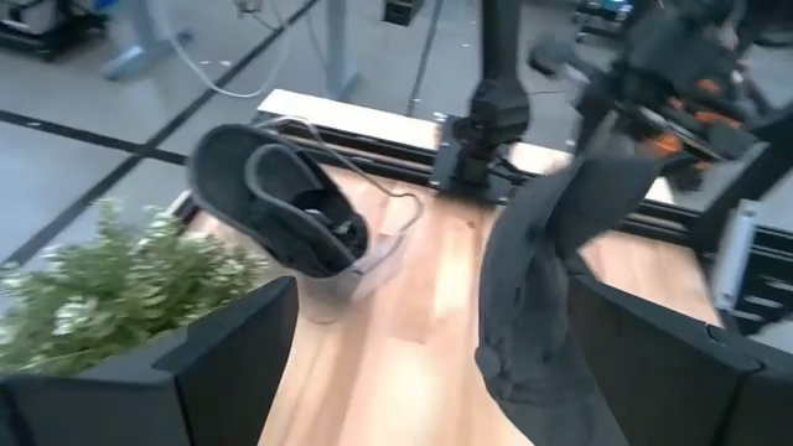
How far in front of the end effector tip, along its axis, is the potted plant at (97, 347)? Around 97 mm.
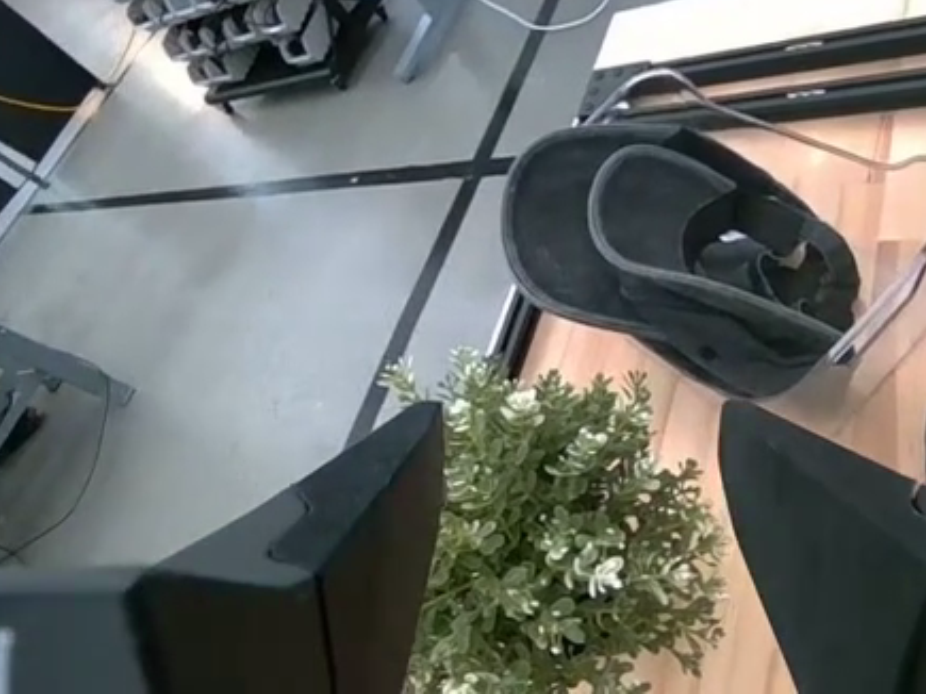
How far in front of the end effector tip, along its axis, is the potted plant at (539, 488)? Around 155 mm.
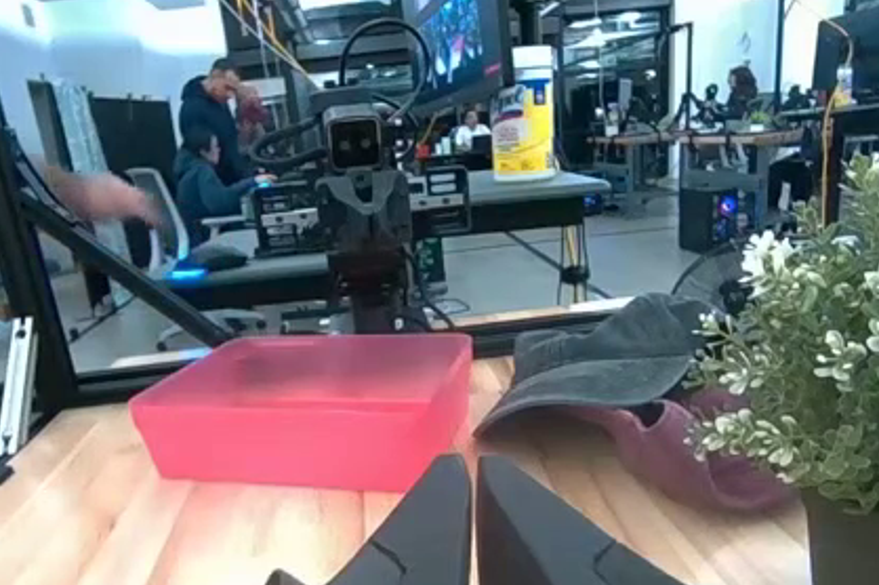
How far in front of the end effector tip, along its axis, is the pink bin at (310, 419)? Around 357 mm.
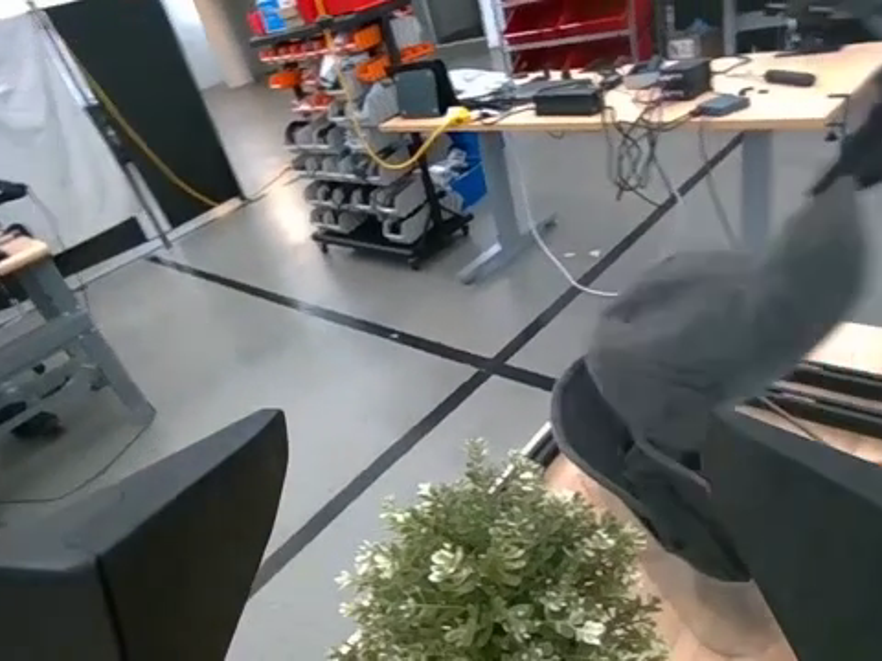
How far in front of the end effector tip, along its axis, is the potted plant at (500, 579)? Around 169 mm.
